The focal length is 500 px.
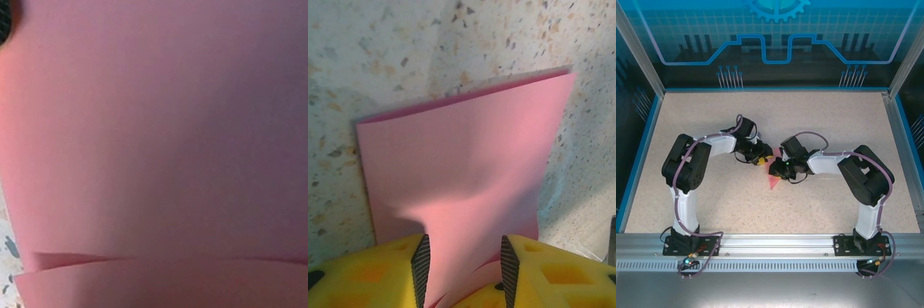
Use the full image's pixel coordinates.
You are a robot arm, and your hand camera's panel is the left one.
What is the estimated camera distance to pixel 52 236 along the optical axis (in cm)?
9.4

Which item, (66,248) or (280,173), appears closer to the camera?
(280,173)

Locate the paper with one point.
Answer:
(241, 62)

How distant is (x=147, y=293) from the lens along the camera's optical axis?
8.4 centimetres

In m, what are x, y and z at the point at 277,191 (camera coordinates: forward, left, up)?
(0.068, -0.016, -0.005)

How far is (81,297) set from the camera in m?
0.093

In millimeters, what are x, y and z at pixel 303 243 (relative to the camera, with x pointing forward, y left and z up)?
(68, -19, -12)

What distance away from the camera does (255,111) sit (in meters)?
0.067

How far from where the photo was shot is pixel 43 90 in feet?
0.283

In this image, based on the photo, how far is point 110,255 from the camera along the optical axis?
0.087 metres

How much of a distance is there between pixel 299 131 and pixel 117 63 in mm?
29

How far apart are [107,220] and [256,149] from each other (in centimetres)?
3.0

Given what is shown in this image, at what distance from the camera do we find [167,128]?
75mm

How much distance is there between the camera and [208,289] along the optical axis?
0.255 ft

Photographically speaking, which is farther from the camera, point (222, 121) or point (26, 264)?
point (26, 264)

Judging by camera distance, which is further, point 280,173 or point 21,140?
point 21,140

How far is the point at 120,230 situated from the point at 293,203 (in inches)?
1.18
